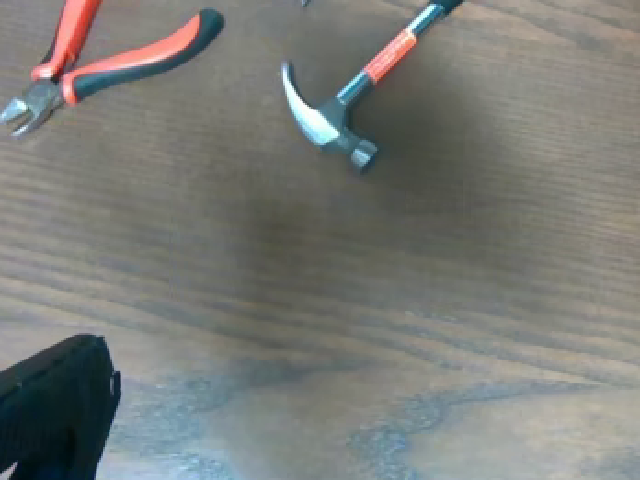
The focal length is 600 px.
how far ahead of the gripper tips is the pliers along its axis
Roughly is fine. Answer in a sentence.
It's 19 cm.

Does reaching the pliers mean moving the hand left or right? Tell me briefly.
Easy: left.

How far must you still advance to be level with the hammer? Roughly is fine. Tell me briefly.
About 20 cm along the axis.

What lateral offset separates the hammer from the gripper's fingertips? Roughly is fine. Tell me briefly.
Probably 4 cm to the left.

